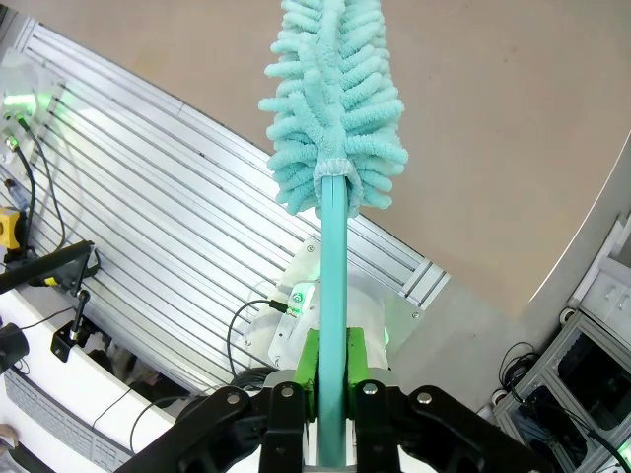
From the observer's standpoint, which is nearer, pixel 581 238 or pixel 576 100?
pixel 576 100

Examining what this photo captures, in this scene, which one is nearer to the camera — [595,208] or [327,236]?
[327,236]

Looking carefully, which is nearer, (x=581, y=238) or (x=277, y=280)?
(x=277, y=280)

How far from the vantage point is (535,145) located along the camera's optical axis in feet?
1.218

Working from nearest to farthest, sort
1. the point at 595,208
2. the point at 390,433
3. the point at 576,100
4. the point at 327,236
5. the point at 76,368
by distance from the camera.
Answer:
the point at 390,433, the point at 327,236, the point at 576,100, the point at 76,368, the point at 595,208

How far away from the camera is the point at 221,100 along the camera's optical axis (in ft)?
1.280

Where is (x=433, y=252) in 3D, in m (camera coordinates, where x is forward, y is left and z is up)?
(0.415, -0.146, -0.009)

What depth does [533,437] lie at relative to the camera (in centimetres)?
114.7

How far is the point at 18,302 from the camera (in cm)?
54.7

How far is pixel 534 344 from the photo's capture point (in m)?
1.356

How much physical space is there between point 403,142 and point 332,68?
0.273 m

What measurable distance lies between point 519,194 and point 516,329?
1.224m

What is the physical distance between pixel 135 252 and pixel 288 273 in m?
0.286

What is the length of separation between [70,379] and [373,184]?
29.00 inches

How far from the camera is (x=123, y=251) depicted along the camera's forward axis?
1.957 feet

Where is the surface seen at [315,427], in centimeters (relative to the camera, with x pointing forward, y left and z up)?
(11.7, -0.1, -6.6)

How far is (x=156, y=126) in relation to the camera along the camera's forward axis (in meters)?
0.538

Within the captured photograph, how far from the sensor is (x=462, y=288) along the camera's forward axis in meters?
1.327

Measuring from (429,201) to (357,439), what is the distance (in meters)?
0.356

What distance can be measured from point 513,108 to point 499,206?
124 mm

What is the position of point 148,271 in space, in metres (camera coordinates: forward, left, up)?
(0.603, 0.300, -0.048)

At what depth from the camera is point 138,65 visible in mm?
385

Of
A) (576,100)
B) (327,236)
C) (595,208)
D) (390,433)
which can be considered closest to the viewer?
(390,433)
